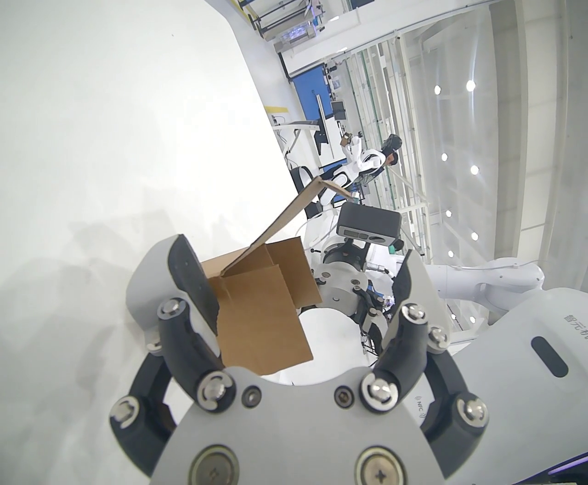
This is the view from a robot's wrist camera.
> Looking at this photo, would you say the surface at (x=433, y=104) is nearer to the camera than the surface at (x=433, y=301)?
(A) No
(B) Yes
A
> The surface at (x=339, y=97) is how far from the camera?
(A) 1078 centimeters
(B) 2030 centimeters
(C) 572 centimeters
C
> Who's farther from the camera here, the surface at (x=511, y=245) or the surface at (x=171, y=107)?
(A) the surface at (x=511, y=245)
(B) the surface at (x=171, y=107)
A
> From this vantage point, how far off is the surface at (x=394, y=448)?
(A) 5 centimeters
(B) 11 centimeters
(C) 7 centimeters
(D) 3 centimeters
A
